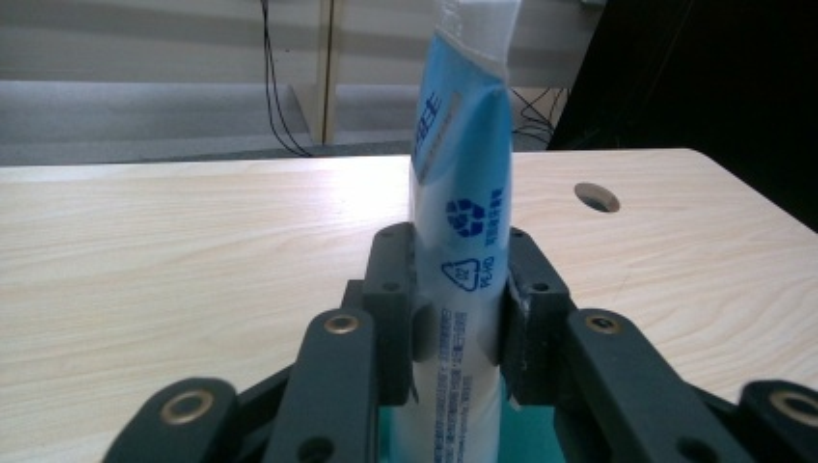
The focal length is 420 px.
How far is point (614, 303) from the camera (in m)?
0.327
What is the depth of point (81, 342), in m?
0.229
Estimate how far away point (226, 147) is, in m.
1.468
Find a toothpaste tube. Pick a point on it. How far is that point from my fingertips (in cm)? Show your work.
Where the fingertips would meet: pixel (444, 259), depth ≈ 11.4 cm
Toothpaste tube: pixel (444, 425), depth ≈ 8.9 cm
Ahead = object depth − fingertip depth = 8.9 − 11.4 = -2.5 cm
Right of the fingertips ≈ -0.2 cm
Down from the fingertips ≈ 3.4 cm
Straight-line distance = √(ahead² + right² + down²) = √((-2.5)² + (-0.2)² + 3.4²) = 4.2 cm
